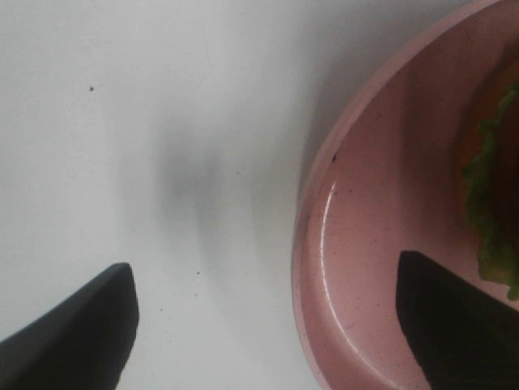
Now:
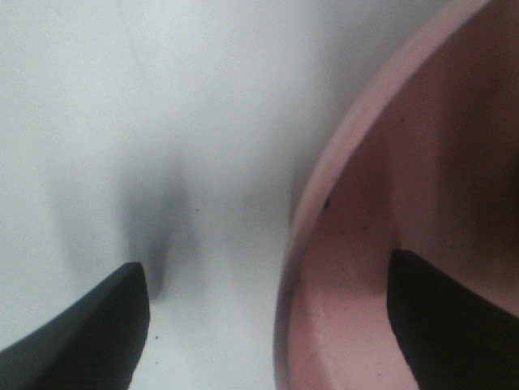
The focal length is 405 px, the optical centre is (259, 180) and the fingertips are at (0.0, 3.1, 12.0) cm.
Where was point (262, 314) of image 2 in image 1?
[278, 253]
